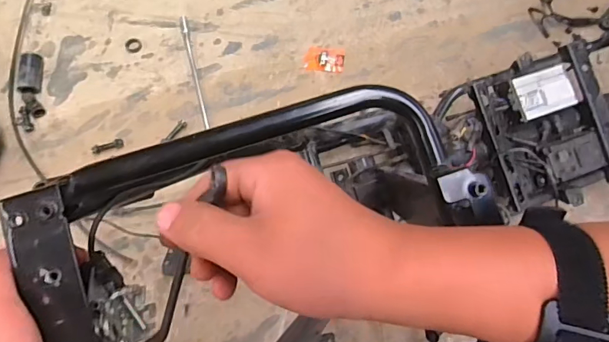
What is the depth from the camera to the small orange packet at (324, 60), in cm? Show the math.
Opposite edges: (303, 58), (344, 62)
Physical span across the view ~ 8.0 cm
Span in pixels = sqrt((344 - 303)**2 + (62 - 58)**2) = 41 px
Focal length ~ 430 px
Distance from the camera = focal length * physical span / span in pixels = 430 * 8.0 / 41 = 83.9 cm
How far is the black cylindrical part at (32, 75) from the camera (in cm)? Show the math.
Opposite edges: (32, 53), (28, 93)
Physical span across the view ~ 7.5 cm
Span in pixels = sqrt((32 - 28)**2 + (93 - 53)**2) = 40 px
Distance from the camera = focal length * physical span / span in pixels = 430 * 7.5 / 40 = 80.6 cm
